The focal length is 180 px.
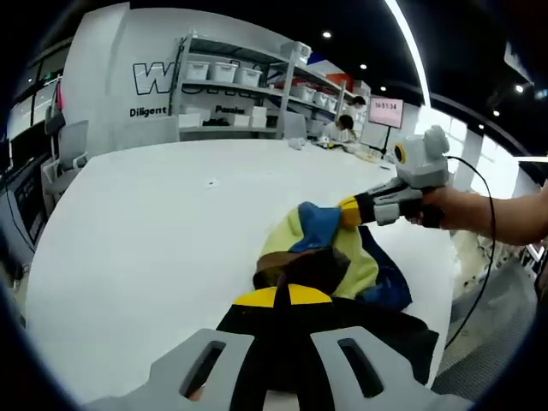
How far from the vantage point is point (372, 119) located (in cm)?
193.0

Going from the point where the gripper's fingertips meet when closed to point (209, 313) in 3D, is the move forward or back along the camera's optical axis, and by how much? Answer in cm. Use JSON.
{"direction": "forward", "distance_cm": 3.7}

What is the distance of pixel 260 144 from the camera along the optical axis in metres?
1.020

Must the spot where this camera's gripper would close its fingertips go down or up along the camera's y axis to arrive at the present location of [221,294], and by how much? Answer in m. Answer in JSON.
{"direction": "down", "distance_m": 0.053}

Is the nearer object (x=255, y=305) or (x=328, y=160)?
(x=255, y=305)

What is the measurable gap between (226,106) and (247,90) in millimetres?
476

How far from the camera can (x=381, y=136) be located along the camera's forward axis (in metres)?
3.860

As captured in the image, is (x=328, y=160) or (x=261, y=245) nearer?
(x=261, y=245)

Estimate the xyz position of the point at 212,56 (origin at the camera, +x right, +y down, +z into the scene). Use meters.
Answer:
(-0.929, -2.115, 1.814)

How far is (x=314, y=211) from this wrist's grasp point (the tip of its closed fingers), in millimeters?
119

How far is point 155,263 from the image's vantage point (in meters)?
0.198

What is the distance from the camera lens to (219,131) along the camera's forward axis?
2382 mm

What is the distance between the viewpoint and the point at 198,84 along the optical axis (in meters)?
1.563

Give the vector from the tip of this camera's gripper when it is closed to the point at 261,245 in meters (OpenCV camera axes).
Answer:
(-0.023, 0.011, 0.154)

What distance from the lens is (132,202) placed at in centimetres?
30.2

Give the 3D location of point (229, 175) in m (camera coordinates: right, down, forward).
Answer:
(-0.143, -0.089, 0.512)

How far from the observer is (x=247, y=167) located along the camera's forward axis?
601mm

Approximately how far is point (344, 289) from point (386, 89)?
601.2 centimetres

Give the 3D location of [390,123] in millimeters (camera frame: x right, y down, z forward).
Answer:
(1301, -942, 1645)

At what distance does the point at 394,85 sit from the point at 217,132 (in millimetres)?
5014

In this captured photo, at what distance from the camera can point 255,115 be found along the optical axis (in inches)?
89.71

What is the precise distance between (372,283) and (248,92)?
2898 millimetres

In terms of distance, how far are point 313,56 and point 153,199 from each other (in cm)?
433.8

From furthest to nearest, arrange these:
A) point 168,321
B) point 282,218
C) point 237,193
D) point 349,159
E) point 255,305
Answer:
point 349,159 > point 237,193 > point 282,218 > point 168,321 > point 255,305

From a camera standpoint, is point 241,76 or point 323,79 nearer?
point 241,76

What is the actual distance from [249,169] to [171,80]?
2.296 meters

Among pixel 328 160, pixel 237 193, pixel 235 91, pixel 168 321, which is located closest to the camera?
pixel 168 321
